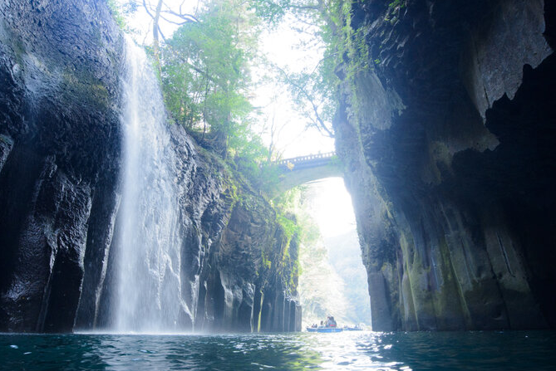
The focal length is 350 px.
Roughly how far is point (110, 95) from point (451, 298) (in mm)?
11281

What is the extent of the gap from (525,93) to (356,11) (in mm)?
4371

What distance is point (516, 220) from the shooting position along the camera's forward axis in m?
8.69

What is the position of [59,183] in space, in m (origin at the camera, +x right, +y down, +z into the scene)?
(-4.79, -0.06, 7.62)

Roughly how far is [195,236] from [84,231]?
6430mm

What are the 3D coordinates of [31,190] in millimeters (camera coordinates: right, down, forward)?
(-5055, 101, 7149)

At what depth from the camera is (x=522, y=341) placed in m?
5.22

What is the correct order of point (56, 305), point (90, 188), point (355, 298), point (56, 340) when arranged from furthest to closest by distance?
point (355, 298) → point (90, 188) → point (56, 305) → point (56, 340)

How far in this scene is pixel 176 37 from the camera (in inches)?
770

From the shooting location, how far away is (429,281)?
10616 mm

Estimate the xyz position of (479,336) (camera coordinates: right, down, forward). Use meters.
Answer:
(3.83, 2.87, 6.62)

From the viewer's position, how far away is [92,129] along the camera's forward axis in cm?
894

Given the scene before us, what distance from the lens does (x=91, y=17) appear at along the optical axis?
417 inches

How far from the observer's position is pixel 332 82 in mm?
17959

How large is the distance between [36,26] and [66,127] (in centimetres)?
268

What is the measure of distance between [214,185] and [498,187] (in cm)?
1180

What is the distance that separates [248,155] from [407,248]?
13481mm

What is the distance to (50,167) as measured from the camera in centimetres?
757

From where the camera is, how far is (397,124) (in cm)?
874

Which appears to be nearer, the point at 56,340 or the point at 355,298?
the point at 56,340

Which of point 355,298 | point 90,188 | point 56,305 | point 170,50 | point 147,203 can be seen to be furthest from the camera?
point 355,298

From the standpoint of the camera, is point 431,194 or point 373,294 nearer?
point 431,194

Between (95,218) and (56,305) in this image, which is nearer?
(56,305)
